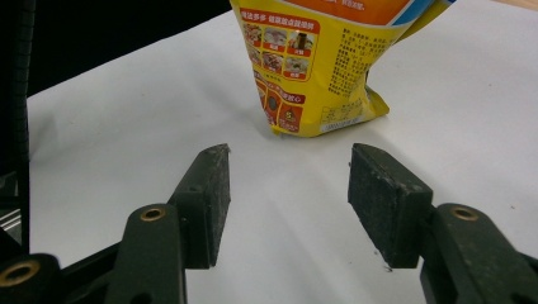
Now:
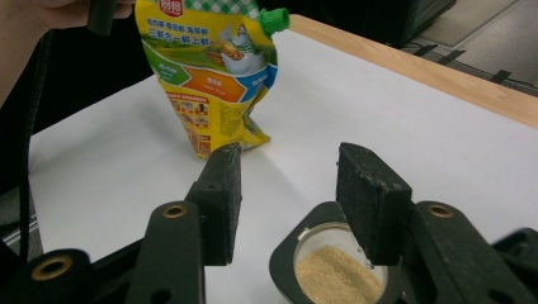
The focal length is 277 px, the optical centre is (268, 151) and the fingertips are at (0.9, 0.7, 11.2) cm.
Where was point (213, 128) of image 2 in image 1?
[316, 81]
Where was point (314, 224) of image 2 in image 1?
out of view
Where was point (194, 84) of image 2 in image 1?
out of view
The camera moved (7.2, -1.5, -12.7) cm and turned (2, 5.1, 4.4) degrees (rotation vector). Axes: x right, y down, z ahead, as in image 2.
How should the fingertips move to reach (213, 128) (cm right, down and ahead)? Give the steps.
Same point in image 1: (316, 81)
Lens distortion: small
With the camera's turn undone = (316, 81) rotated by (-2, -5.1, -4.4) degrees = (286, 89)
Disparity in x = 286 - 213 = 73 px
Pixels from centre = 286 - 268 = 18 px
Depth = (focal length · move right - pixels from centre · move ahead) / disparity = (277 · 7.2 - 18 · (-12.7)) / 73 = (1994.4 - (-228.6)) / 73 = 2223 / 73 = 30.5 cm
Right of the camera = (x - centre x) · depth / focal length = (213 - 268) · 30.5 / 277 = -6.1 cm
Down from the camera = (y - centre y) · depth / focal length = (128 - 151) · 30.5 / 277 = -2.5 cm
From the fingertips = (right, down, depth) - fingertips = (-6.1, -2.5, 30.5) - (0.9, 0.7, 11.2) = (-7.0, -3.2, 19.3) cm
Between the fingers? no
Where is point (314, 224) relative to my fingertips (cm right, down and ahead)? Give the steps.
Same point in image 1: out of view, so can't triangulate
Depth ≈ 19.1 cm
Right of the camera = (x - centre x) · depth / focal length = (314 - 268) · 19.1 / 277 = 3.2 cm
Down from the camera = (y - centre y) · depth / focal length = (224 - 151) · 19.1 / 277 = 5.0 cm
From the fingertips = (right, down, depth) - fingertips = (3.2, 5.0, 19.1) - (0.9, 0.7, 11.2) = (2.3, 4.3, 7.9) cm
Between the fingers? no
